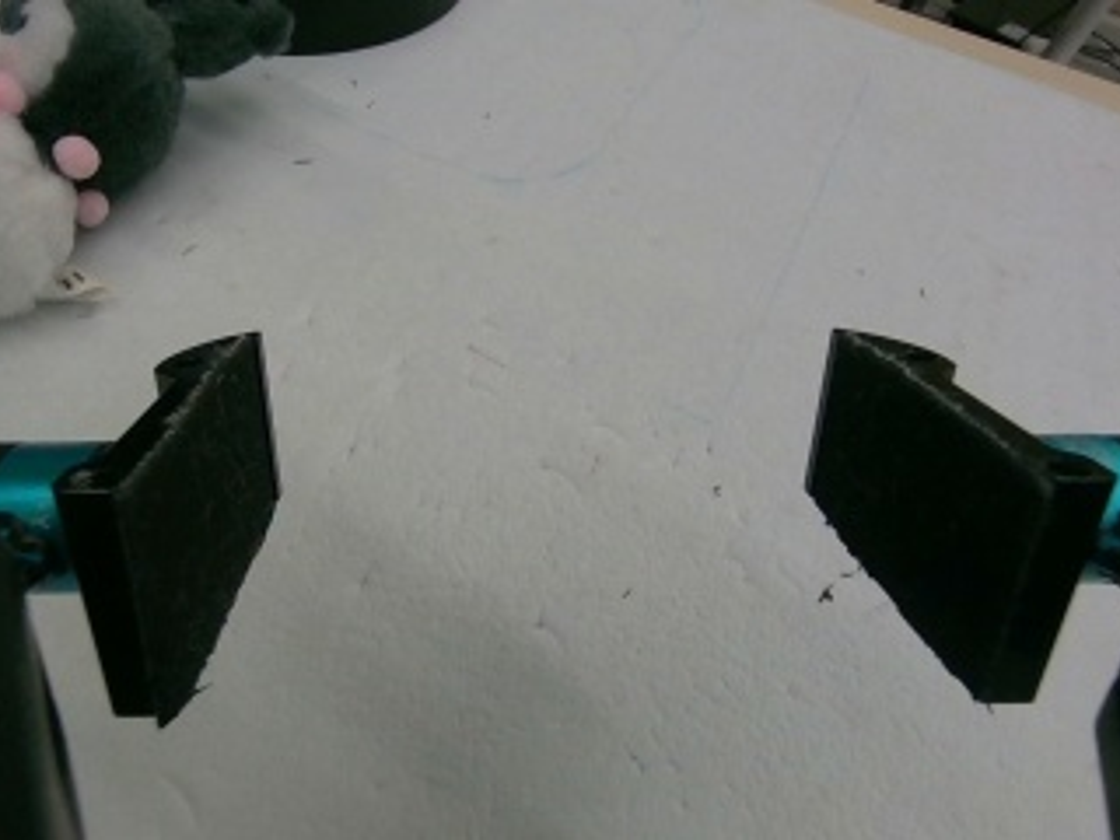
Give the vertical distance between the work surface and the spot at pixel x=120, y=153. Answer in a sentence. It's 2.4 cm up.
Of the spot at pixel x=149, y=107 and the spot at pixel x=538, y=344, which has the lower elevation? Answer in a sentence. It's the spot at pixel x=538, y=344.
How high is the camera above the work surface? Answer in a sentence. It's 15.0 cm up.
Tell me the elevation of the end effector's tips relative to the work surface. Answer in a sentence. The tips are 5.7 cm up.
